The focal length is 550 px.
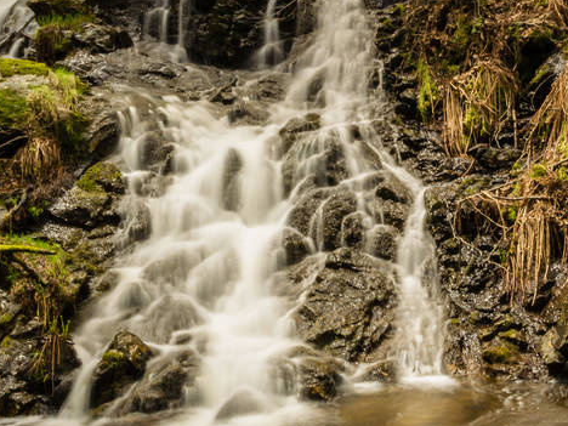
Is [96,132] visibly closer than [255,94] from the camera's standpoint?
Yes

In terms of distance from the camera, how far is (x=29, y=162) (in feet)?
21.2

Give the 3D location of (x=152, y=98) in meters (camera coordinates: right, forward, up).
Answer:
(-2.09, 8.42, 1.81)

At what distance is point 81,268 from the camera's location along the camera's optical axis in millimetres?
5840

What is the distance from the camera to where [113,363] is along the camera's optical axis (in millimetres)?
4709

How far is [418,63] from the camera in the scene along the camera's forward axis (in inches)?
305

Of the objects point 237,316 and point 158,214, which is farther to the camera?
point 158,214

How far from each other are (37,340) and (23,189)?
2.23m

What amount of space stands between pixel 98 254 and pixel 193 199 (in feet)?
4.52

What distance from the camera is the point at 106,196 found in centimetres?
668

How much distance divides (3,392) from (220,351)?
1850 mm

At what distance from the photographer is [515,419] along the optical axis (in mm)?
3768

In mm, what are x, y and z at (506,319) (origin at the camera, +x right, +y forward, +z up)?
(1916, 4928, -914)

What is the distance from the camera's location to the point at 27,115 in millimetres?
6746

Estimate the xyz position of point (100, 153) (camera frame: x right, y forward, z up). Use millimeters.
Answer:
(-2498, 7210, 808)

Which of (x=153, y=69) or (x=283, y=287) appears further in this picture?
(x=153, y=69)

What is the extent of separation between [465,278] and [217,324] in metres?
2.44

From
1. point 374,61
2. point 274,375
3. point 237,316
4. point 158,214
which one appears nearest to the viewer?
point 274,375

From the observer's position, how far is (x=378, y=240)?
5976 millimetres

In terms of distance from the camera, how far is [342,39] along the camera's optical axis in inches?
384

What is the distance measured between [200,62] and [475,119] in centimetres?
597

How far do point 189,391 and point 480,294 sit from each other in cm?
278

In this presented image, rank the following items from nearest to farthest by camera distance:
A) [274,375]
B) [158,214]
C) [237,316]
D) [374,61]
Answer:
[274,375] → [237,316] → [158,214] → [374,61]
